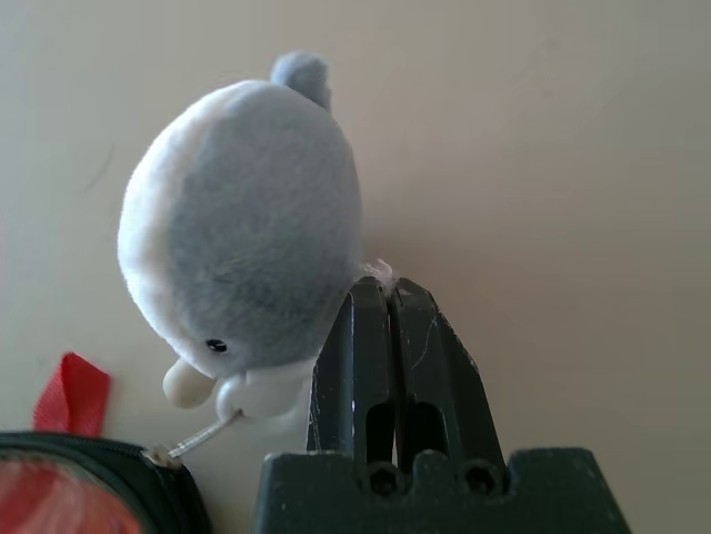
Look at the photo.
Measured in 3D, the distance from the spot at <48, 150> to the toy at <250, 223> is 20.7 cm.
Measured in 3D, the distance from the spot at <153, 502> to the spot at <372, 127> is 18.0 cm.
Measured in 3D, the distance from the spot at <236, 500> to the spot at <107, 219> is 14.8 cm.
